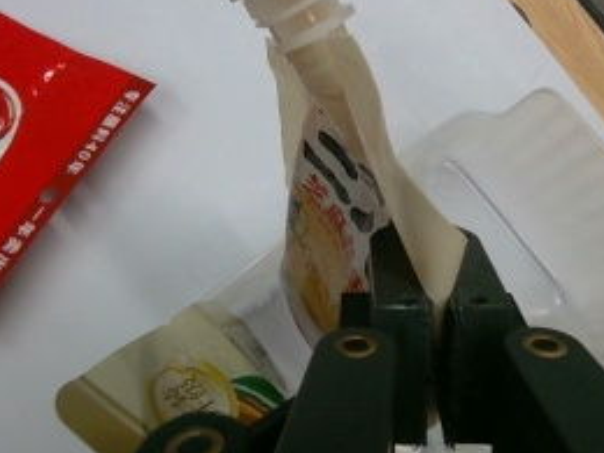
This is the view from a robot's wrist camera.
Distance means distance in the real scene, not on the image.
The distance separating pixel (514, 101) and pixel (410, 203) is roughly 0.30 m.
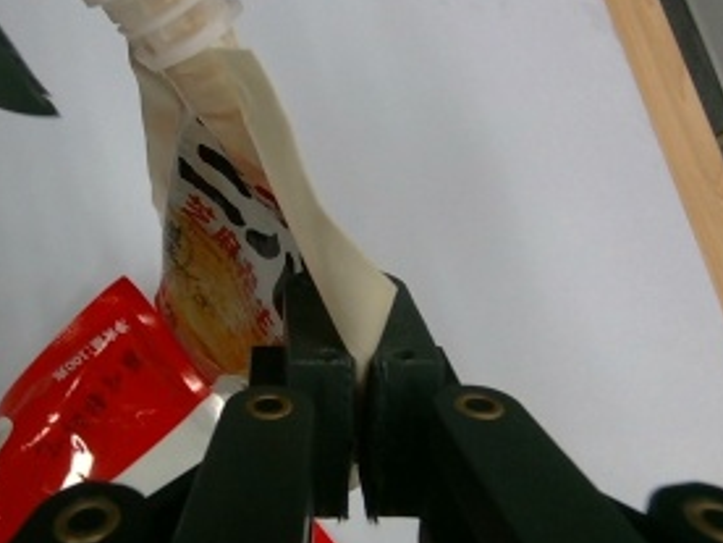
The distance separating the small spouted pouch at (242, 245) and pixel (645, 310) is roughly 0.33 m.
